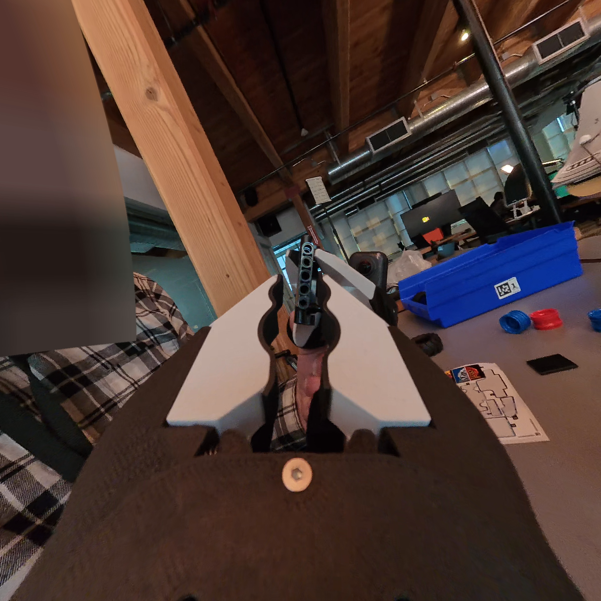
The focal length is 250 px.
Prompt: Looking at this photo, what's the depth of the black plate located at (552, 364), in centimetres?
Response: The camera is 28.0 centimetres from the black plate located at (552, 364).

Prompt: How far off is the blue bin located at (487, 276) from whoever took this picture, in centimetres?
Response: 48.6 centimetres from the camera.

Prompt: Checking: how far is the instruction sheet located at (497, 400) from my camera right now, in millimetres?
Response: It's roughly 271 millimetres from the lens.

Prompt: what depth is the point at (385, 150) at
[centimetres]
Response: The camera is 455.5 centimetres from the point at (385, 150).

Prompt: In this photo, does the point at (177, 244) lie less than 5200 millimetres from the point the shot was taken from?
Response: Yes

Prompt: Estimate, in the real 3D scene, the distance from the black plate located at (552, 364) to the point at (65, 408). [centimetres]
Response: I'd say 46.8 centimetres.

